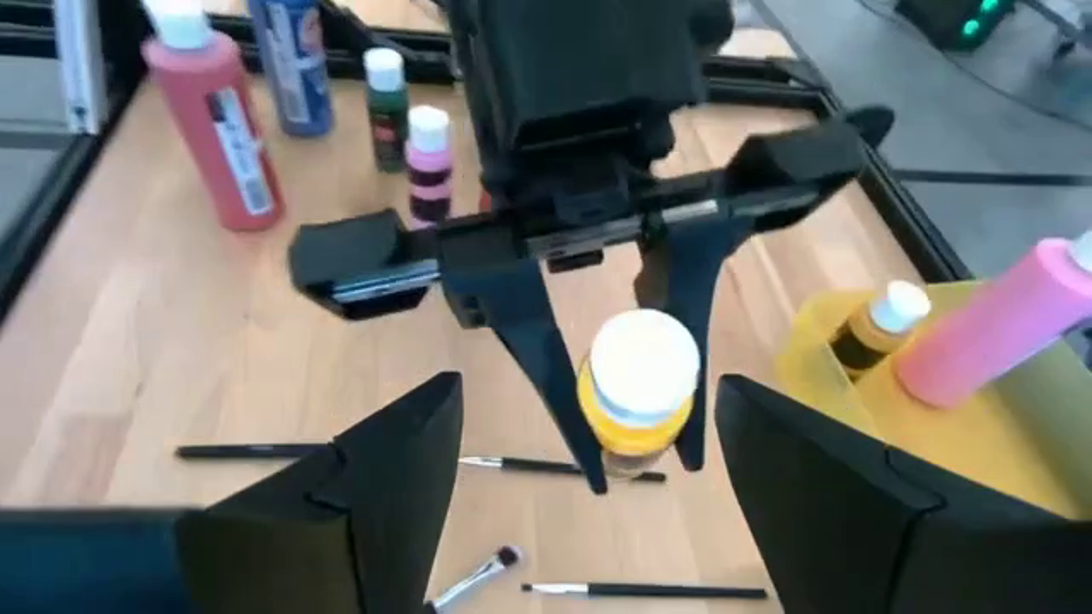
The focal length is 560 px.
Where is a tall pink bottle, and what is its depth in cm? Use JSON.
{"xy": [1021, 309], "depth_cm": 33.8}
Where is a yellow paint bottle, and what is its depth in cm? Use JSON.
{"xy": [642, 364], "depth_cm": 13.7}
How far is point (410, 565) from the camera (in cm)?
7.7
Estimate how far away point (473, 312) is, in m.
0.18
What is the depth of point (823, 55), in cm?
268.0
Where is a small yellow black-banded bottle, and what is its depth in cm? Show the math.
Location: (877, 326)
Opposite edges: (864, 306), (897, 347)
Apparent size = sqrt((897 - 864)^2 + (347 - 306)^2) = 53 px
True size ≈ 3.3 cm
Depth = focal length * true size / apparent size = 560 * 3.3 / 53 = 34.9 cm
